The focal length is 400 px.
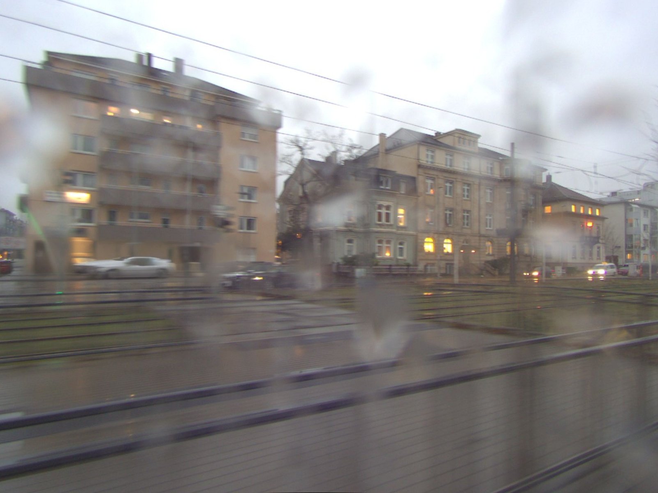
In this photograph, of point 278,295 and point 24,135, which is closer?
point 278,295

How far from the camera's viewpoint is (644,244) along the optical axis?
140 feet

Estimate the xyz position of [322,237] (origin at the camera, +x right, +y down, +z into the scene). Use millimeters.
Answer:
(-723, -977, 45616)

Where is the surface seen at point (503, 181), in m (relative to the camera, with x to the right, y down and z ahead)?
(25.57, -9.16, 60.24)

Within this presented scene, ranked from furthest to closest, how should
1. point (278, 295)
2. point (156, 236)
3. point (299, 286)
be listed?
1. point (156, 236)
2. point (299, 286)
3. point (278, 295)

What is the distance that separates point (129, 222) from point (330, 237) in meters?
20.3

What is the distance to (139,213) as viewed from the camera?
33.9 m

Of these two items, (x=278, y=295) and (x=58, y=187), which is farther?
(x=58, y=187)

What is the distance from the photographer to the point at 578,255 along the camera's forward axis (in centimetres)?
7309

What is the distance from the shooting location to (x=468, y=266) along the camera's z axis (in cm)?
5380

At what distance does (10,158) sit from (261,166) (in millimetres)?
19405

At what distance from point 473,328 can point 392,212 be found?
39796 mm

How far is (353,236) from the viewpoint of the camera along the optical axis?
46.2m

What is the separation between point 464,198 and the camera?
187ft

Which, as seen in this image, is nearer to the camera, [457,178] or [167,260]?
[167,260]

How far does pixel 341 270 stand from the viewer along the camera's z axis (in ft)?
138

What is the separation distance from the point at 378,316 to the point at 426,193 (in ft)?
146

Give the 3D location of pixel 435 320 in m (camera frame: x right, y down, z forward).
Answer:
(2.73, 1.81, 10.41)

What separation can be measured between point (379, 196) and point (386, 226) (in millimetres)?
3447

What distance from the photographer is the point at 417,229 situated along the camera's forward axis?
5168 cm

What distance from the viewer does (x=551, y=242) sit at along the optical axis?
72482 millimetres

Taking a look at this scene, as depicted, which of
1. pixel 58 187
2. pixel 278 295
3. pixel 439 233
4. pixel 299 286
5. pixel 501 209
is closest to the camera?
pixel 278 295

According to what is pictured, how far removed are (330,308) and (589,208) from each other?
262 ft
